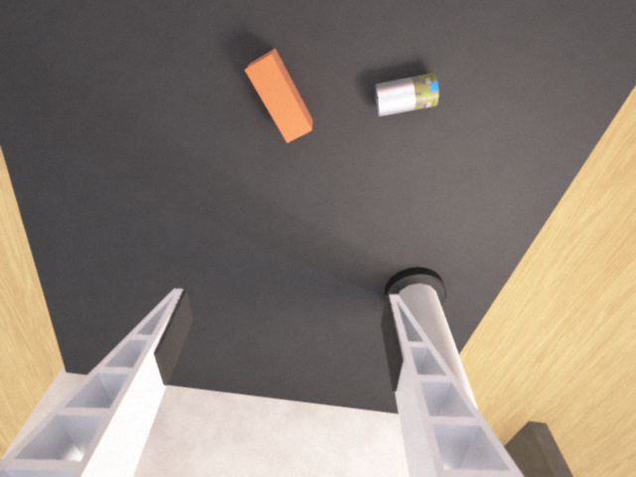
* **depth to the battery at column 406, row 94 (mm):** 380
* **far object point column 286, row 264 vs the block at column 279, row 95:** point column 286, row 264
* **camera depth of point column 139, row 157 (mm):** 456
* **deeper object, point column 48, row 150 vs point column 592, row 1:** point column 48, row 150
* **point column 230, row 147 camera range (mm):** 447
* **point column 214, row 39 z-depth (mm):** 382
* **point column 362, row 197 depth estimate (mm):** 484
